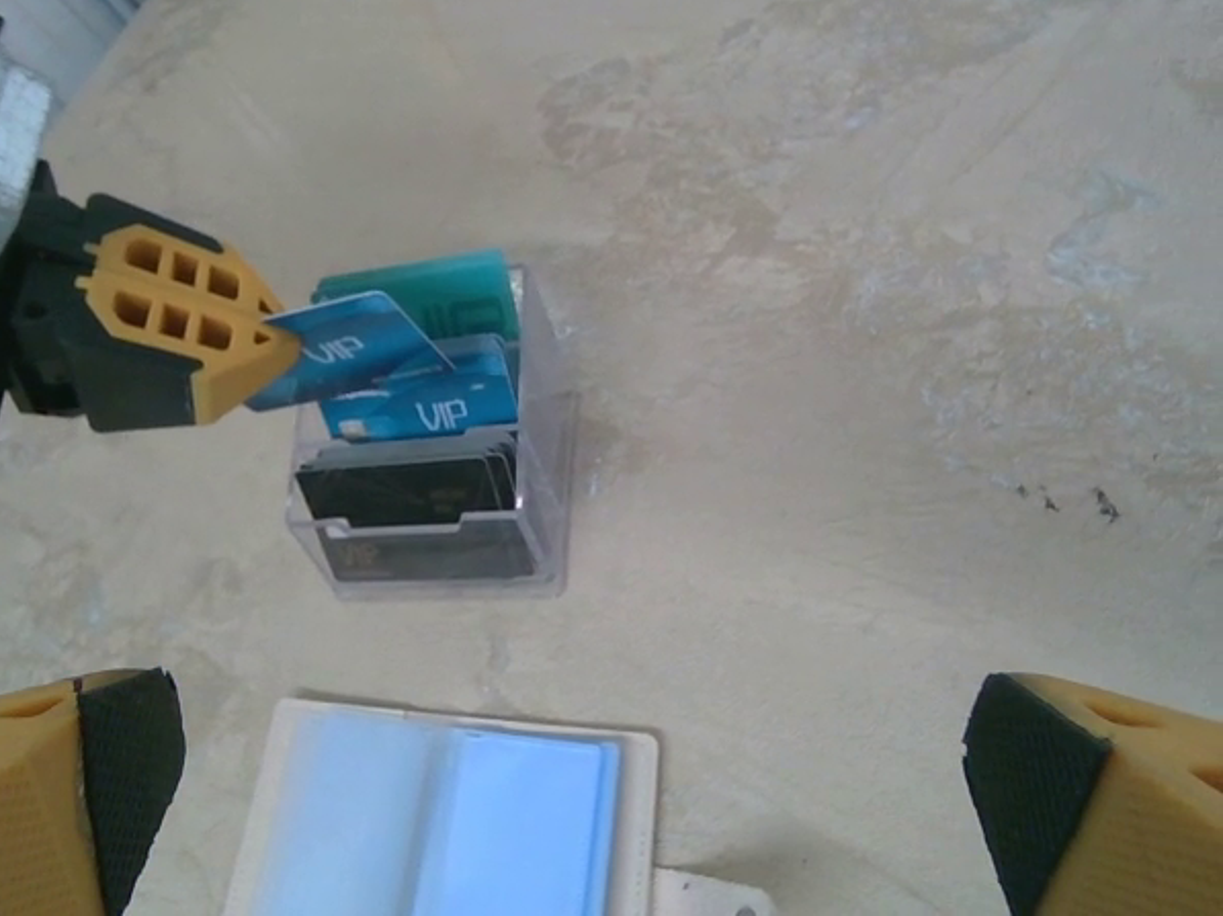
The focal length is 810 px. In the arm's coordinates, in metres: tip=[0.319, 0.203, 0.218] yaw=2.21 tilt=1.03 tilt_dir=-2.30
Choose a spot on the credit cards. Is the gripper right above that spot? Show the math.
Credit cards: at (449, 296)
Where the gripper would land: (769, 827)
Offset right in the picture ≈ -0.096 m
Offset up in the picture ≈ 0.189 m
Picture right, in the arm's axes = (cos(yaw), sin(yaw)) = (cos(2.21), sin(2.21)) = (-0.597, 0.803)
Picture up, in the arm's axes = (-sin(yaw), cos(yaw)) = (-0.803, -0.597)
Move = offset right × picture right + offset up × picture up = -0.096 × (-0.597, 0.803) + 0.189 × (-0.803, -0.597) = (-0.094, -0.190) m
Goal = tip + move = (0.319, 0.203) + (-0.094, -0.190) = (0.225, 0.013) m
Length of the move = √((-0.094)² + (-0.190)²) = 0.212 m
Lined up (within 0.02 m)? 0.212 ≥ 0.02, so no
